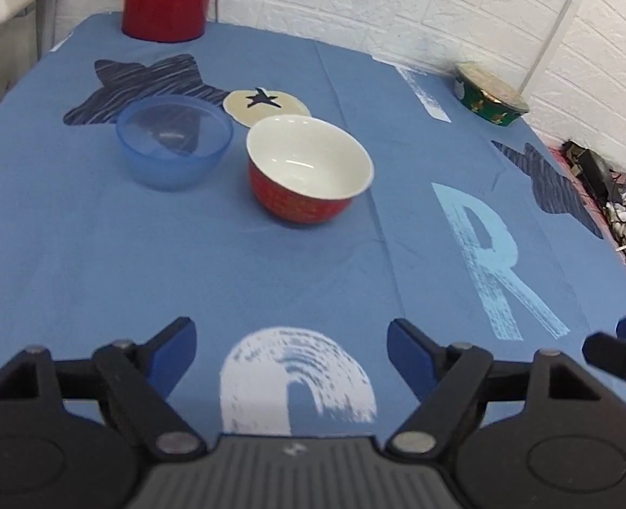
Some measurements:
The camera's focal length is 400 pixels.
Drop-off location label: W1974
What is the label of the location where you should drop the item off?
Location W1974
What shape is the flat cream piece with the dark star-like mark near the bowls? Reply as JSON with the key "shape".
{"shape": "round"}
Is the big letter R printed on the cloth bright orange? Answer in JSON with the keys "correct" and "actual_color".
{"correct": false, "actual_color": "light blue"}
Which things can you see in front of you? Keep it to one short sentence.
I can see two bowls, a flat cream piece, a red container, a green patterned container and my gripper over a printed cloth.
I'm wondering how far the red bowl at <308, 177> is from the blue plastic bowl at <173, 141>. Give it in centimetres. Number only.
13.3
